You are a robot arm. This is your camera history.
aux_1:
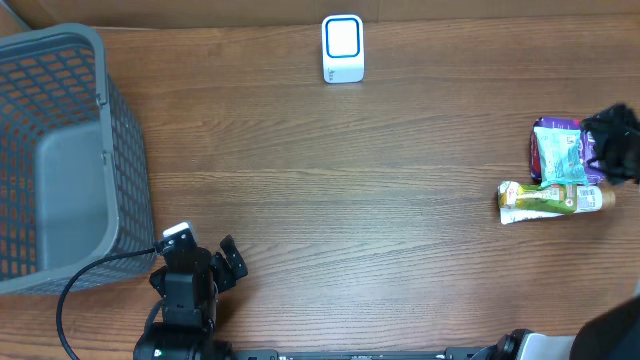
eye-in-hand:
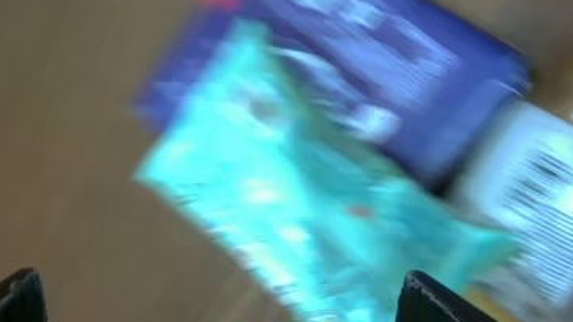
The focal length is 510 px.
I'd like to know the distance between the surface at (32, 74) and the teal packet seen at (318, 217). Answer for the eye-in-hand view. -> 9 inches
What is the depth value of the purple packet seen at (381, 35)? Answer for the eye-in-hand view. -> 8 inches
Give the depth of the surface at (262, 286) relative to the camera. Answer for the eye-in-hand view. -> 12 inches
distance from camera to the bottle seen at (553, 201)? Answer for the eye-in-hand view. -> 8 inches
